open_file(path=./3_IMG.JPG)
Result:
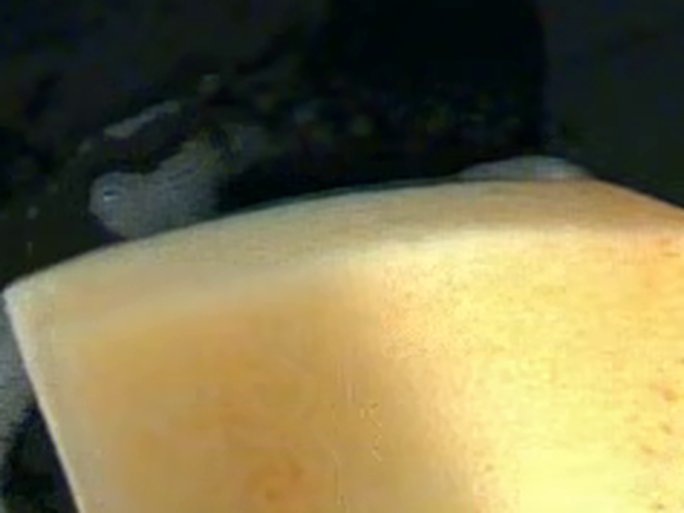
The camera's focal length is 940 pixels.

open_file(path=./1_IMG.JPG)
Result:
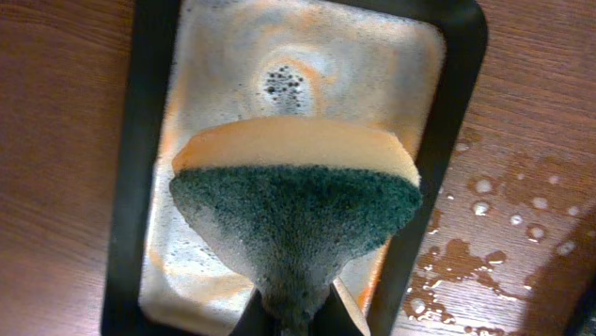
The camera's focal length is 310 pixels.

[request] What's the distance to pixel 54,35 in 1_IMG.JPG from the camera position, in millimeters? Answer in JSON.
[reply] {"estimate_mm": 219}
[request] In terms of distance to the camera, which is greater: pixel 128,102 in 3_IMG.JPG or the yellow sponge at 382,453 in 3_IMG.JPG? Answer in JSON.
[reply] {"estimate": "pixel 128,102 in 3_IMG.JPG"}
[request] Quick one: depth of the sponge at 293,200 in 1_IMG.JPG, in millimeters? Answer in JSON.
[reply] {"estimate_mm": 63}
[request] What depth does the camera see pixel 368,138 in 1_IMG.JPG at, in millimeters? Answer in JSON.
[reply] {"estimate_mm": 71}
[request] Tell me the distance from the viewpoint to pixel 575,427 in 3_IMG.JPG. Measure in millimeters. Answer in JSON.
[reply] {"estimate_mm": 80}
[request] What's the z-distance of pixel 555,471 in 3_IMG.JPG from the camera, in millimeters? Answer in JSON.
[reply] {"estimate_mm": 79}
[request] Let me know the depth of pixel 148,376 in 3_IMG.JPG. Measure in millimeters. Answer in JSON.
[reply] {"estimate_mm": 75}
